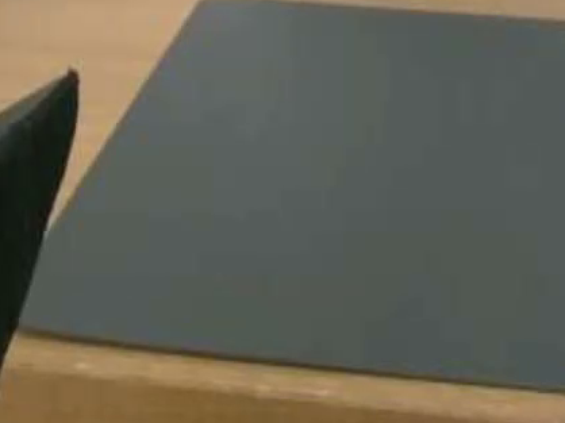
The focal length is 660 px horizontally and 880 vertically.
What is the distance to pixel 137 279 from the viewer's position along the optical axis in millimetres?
259

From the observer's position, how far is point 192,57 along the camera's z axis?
0.456m

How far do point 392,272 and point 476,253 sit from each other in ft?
0.132

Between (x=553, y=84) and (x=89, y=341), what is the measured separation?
0.337 metres

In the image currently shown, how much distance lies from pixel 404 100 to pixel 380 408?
21.0cm

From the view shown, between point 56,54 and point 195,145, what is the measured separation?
0.165m

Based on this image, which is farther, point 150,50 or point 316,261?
point 150,50

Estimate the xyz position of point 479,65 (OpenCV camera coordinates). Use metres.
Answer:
(0.141, -0.079, 0.462)

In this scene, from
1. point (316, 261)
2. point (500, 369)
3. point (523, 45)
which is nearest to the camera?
point (500, 369)

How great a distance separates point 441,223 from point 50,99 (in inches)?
8.45

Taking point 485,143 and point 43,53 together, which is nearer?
point 485,143

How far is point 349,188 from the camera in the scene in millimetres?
321

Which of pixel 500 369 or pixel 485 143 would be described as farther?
pixel 485 143

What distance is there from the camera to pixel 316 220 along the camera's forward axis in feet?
0.975

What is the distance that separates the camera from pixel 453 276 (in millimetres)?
270

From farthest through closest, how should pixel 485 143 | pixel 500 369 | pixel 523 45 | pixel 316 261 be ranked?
pixel 523 45
pixel 485 143
pixel 316 261
pixel 500 369

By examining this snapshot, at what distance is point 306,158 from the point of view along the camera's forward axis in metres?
0.342

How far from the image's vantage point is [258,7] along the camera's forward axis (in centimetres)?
55.9

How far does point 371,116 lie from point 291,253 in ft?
0.420

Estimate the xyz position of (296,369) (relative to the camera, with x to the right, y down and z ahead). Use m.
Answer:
(0.005, 0.040, 0.234)

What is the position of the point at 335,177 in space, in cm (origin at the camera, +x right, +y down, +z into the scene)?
(2.7, -1.4, 32.8)

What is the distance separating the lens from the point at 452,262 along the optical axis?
27.6 centimetres

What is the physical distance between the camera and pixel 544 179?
33.3 cm
